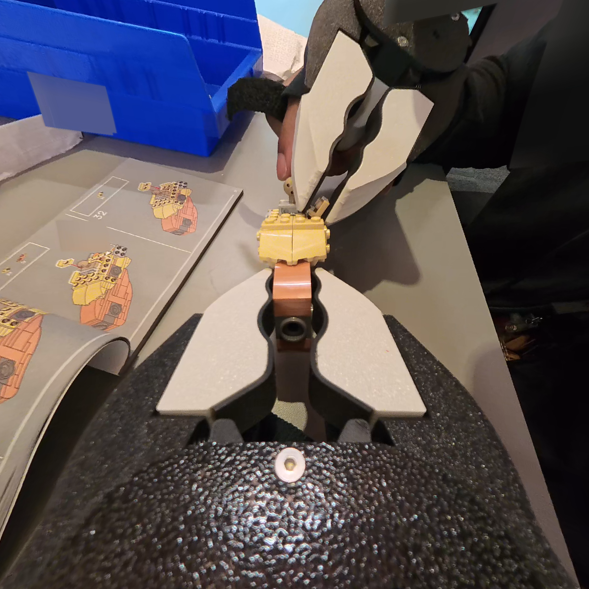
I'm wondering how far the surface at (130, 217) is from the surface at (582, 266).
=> Approximately 36.5 cm.
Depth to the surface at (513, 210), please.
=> Approximately 25.5 cm.
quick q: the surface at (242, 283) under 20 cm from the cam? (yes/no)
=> Yes.
